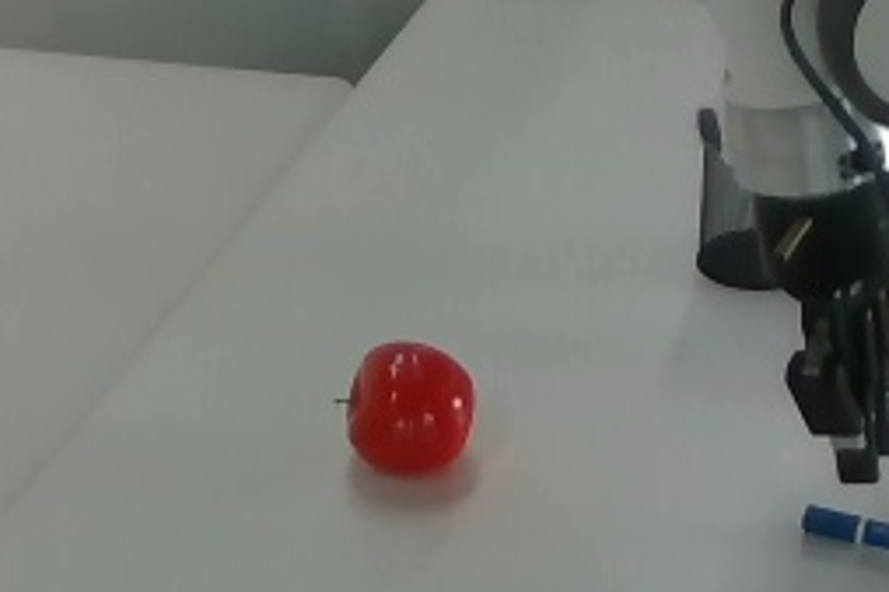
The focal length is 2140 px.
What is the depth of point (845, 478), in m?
1.157
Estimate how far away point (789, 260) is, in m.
1.088
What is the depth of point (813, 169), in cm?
104.6
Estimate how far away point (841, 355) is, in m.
1.109
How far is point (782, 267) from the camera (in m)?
1.095
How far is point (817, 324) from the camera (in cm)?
109.9
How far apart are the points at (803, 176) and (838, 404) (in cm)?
12.2
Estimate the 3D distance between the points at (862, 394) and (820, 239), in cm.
9.6
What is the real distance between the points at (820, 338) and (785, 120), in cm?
11.9
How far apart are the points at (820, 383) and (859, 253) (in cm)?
6.7
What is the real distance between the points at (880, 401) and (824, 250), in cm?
12.6
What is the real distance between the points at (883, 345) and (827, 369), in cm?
7.9
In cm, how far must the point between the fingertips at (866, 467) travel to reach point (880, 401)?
3.8
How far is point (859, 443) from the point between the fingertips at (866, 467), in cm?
4.2
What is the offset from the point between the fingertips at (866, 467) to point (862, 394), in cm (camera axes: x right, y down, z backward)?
-1.6, -3.6, 5.3
